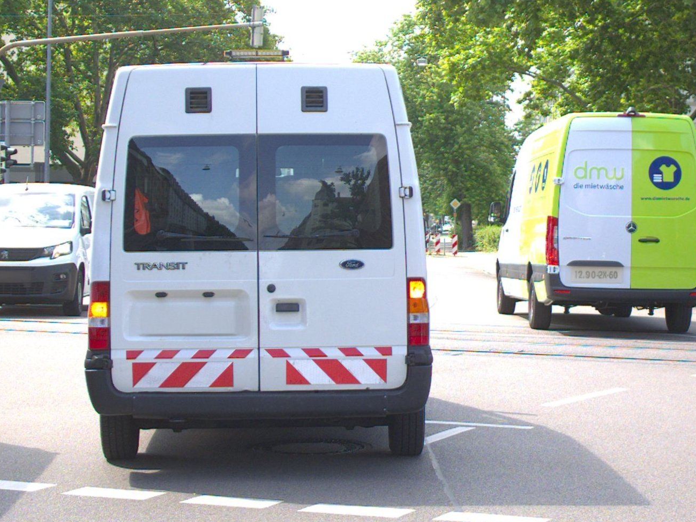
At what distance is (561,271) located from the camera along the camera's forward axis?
21125 mm

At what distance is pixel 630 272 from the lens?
20990 mm

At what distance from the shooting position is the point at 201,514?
915cm

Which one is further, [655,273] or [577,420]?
[655,273]

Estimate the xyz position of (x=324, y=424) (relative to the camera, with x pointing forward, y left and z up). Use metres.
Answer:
(10.39, 0.13, -0.92)

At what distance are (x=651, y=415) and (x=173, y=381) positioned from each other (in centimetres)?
465

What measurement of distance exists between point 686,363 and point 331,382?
850 cm

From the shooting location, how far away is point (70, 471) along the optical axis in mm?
10494

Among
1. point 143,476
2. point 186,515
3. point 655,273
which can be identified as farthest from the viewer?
point 655,273

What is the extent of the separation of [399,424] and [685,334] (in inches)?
471

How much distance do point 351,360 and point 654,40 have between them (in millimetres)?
49464

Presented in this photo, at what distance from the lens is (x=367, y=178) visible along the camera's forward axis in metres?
12.7

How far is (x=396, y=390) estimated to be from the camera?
33.1ft

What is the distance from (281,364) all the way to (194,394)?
510 mm

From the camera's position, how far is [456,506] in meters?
9.32

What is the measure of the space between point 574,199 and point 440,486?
1152 centimetres

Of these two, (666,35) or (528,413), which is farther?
(666,35)

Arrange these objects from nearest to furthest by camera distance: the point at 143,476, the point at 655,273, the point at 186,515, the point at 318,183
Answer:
the point at 186,515, the point at 143,476, the point at 318,183, the point at 655,273

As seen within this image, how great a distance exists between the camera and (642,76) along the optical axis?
59174 mm

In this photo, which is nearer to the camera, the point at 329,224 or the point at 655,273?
the point at 329,224

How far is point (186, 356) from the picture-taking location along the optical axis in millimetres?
10019

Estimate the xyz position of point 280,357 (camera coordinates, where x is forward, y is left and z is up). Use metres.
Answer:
(10.04, 0.37, -0.53)

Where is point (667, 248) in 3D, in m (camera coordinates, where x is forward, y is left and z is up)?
(21.00, -3.66, 0.14)
